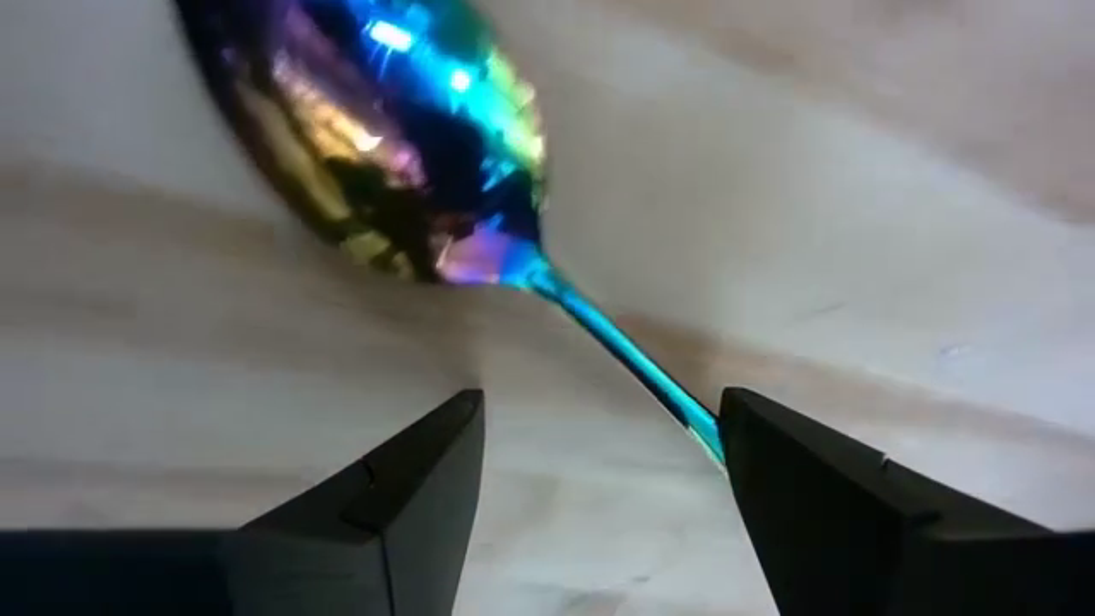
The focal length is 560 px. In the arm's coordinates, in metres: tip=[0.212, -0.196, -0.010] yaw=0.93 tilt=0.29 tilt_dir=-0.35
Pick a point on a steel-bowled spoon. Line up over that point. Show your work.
Steel-bowled spoon: at (373, 96)
Going straight down, the gripper lands at: (599, 393)
Error right in the picture ~ -0.033 m
Error up in the picture ~ 0.060 m
Picture right, in the arm's axes = (cos(yaw), sin(yaw)) = (cos(0.93), sin(0.93)) = (0.598, 0.802)
Picture up, in the arm's axes = (-sin(yaw), cos(yaw)) = (-0.802, 0.598)
Move = error right * picture right + error up * picture up = -0.033 * (0.598, 0.802) + 0.060 * (-0.802, 0.598) = (-0.068, 0.009) m
Target = tip + move = (0.212, -0.196) + (-0.068, 0.009) = (0.144, -0.187) m
Length of the move = sqrt((-0.068)**2 + 0.009**2) = 0.069 m
Lined up before the move (within 0.02 m)? 0.069 >= 0.02, so no
